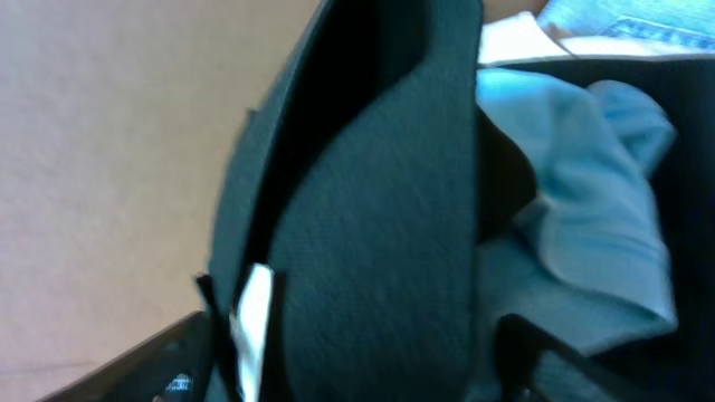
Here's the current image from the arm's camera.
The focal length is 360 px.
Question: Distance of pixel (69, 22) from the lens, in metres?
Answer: roughly 0.179 metres

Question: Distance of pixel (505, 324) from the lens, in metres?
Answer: roughly 0.088 metres

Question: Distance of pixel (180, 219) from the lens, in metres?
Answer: roughly 0.279 metres

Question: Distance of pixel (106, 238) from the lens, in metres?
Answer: roughly 0.265 metres

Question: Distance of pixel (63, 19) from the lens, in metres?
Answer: roughly 0.176 metres

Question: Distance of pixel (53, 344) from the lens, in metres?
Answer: roughly 0.314 metres

